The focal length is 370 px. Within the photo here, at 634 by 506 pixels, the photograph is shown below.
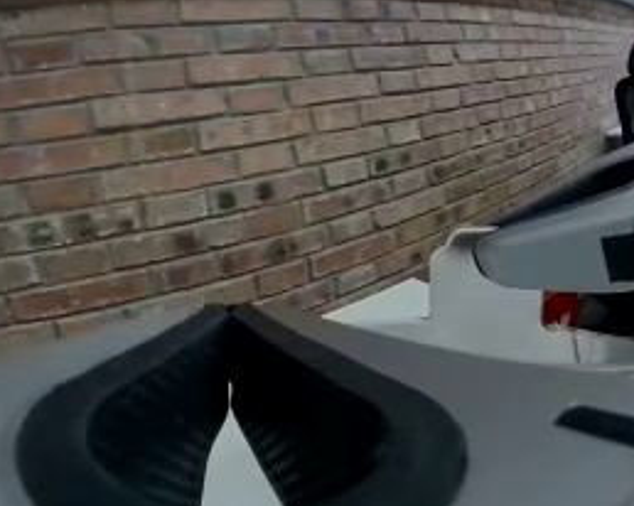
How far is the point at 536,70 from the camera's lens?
1211 millimetres

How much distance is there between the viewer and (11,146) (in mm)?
435

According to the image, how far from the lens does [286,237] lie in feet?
2.462

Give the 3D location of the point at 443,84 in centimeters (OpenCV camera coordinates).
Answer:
(35.4, -42.3, 92.1)

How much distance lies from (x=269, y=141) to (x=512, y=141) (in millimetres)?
890

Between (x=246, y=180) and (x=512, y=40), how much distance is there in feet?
3.509

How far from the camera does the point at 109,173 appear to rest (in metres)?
0.532

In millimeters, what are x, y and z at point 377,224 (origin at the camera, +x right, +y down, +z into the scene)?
(138, -62, 881)

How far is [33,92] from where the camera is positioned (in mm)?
427

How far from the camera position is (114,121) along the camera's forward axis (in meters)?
0.512

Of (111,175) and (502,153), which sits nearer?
(111,175)

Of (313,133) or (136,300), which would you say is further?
(313,133)

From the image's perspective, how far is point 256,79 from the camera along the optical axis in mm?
631

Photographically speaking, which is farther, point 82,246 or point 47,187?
point 82,246

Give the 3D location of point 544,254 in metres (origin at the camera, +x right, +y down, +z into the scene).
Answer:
(0.096, 0.005, 0.157)

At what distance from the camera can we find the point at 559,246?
15.1 centimetres

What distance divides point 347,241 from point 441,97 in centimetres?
46.4

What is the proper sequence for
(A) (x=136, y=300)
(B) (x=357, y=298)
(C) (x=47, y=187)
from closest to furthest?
(C) (x=47, y=187) → (A) (x=136, y=300) → (B) (x=357, y=298)

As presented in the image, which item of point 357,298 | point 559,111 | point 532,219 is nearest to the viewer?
point 532,219

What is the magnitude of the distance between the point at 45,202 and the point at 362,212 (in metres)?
0.635

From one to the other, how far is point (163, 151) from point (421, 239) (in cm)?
67.6

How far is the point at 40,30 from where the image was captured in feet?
1.316

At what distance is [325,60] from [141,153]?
0.427 meters
